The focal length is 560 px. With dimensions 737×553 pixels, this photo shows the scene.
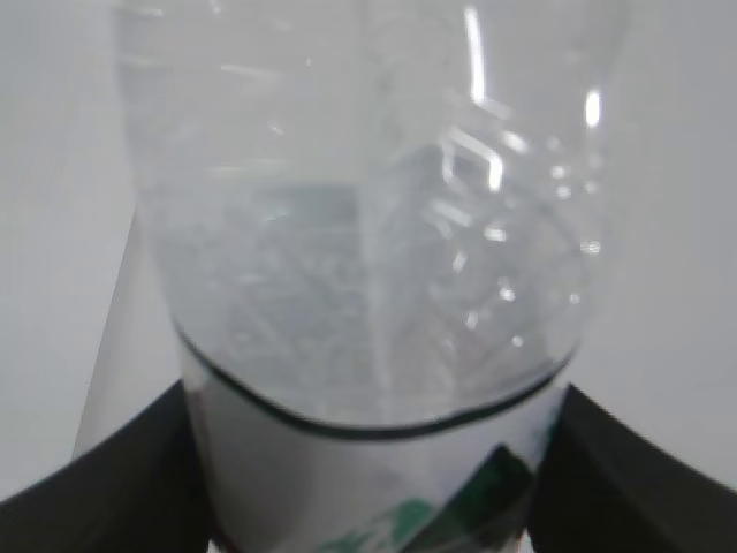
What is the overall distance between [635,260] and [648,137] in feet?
0.273

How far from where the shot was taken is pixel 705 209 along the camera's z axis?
13.79 inches

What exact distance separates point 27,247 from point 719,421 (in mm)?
420

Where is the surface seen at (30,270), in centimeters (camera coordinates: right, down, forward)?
(-20.9, 0.9, 35.0)

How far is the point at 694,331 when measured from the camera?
1.109ft

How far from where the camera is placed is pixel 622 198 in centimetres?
37.8

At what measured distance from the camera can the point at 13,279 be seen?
33.7 centimetres

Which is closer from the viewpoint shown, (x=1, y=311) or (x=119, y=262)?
(x=1, y=311)

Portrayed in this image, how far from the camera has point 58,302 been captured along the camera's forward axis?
375 millimetres

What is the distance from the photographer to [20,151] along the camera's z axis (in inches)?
13.18

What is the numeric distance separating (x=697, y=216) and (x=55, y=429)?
0.437 meters

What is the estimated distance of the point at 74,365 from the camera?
39.7 centimetres

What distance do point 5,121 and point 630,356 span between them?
0.389 metres

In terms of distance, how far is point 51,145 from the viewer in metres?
0.359

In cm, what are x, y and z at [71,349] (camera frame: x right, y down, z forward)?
(-20.6, 6.4, 39.2)

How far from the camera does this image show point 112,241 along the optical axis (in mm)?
428

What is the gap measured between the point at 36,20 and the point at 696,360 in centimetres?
43.9

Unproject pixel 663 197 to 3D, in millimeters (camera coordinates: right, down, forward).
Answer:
(184, -37, 359)

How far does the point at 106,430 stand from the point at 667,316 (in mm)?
377
